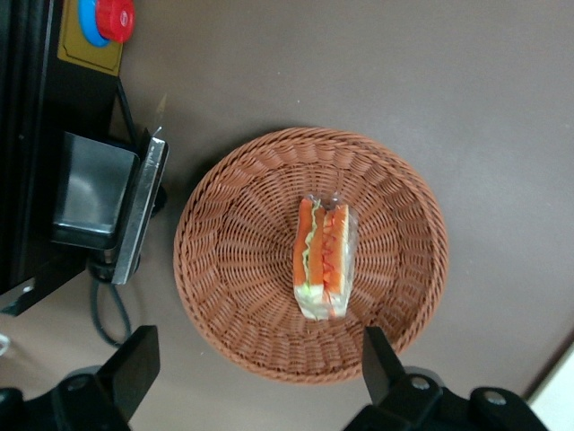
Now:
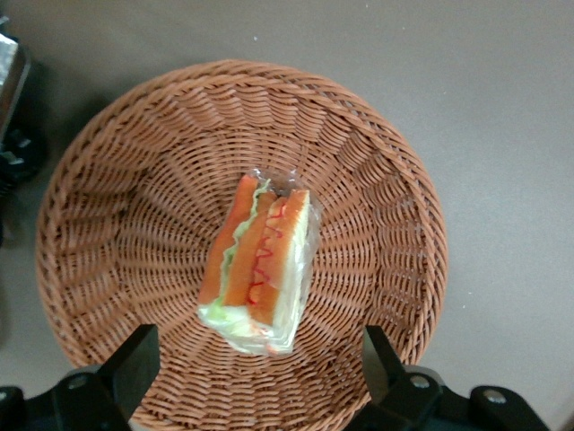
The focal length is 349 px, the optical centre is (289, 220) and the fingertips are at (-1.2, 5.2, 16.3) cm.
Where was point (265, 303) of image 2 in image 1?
[334, 282]
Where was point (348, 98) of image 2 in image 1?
[370, 144]
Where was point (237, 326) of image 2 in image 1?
[317, 297]
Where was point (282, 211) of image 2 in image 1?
[333, 222]
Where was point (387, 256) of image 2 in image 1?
[405, 242]
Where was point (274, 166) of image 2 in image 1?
[321, 189]
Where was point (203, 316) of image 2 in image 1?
[298, 293]
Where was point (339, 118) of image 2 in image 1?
[364, 156]
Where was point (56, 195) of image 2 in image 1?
[185, 226]
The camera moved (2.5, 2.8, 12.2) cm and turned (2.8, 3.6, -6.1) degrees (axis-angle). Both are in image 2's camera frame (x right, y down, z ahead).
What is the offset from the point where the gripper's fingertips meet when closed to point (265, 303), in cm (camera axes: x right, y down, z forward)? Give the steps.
Same point in image 1: (334, 282)
Lens distortion: small
With the camera's turn undone = (334, 282) rotated by (-2.8, -3.6, 6.1) degrees = (304, 303)
Parallax in x = 304 - 265 = 39 px
Pixels from centre = 304 - 289 = 15 px
Depth = (focal length * move right - pixels from centre * move ahead) / parallax = (349 * 2.5 - 15 * 12.2) / 39 = (872.5 - 183) / 39 = 689.5 / 39 = 17.7 cm
Right of the camera = (x - centre x) * depth / focal length = (265 - 289) * 17.7 / 349 = -1.2 cm
Down from the camera = (y - centre y) * depth / focal length = (303 - 220) * 17.7 / 349 = 4.2 cm
From the fingertips = (right, down, depth) - fingertips = (-1.2, 4.2, 17.7) - (-1.2, 5.2, 16.3) = (0.0, -1.0, 1.4) cm
Between the fingers? maybe
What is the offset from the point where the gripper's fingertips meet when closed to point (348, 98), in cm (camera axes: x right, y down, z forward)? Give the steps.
Same point in image 1: (370, 144)
Lens distortion: small
With the camera's turn undone = (370, 144) rotated by (-2.8, -3.6, 6.1) degrees = (353, 170)
Parallax in y = 170 - 98 = 72 px
Pixels from centre = 170 - 220 = -50 px
Depth = (focal length * move down - pixels from centre * move ahead) / parallax = (349 * 2.8 - (-50) * 12.2) / 72 = (977.2 - (-610)) / 72 = 1587.2 / 72 = 22.0 cm
Right of the camera = (x - centre x) * depth / focal length = (348 - 289) * 22.0 / 349 = 3.7 cm
Down from the camera = (y - centre y) * depth / focal length = (98 - 220) * 22.0 / 349 = -7.7 cm
From the fingertips = (right, down, depth) - fingertips = (3.7, -7.7, 22.0) - (-1.2, 5.2, 16.3) = (4.9, -12.9, 5.7) cm
Between the fingers? no
